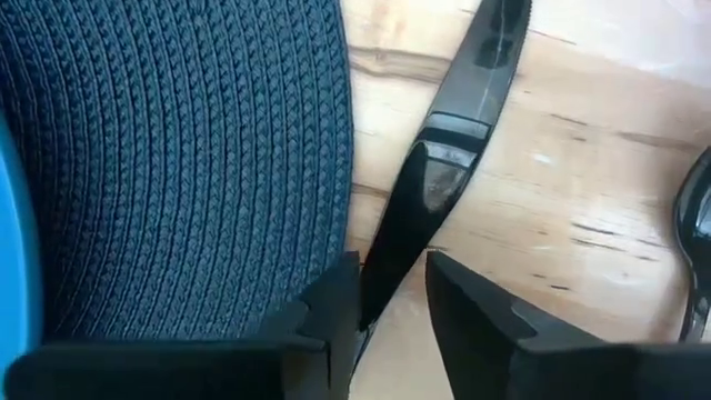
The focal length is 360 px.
Measured from the fingertips, the dark knife at (444,167) is 1.3 inches away.
In the photo, the charger at (200,167) is found to the left of the gripper.
The side-to-side move that centers the gripper on the spoon at (698,256) is 3.6 inches to the right.
The axial distance from the jaws to the charger at (200,167) is 0.7 inches.
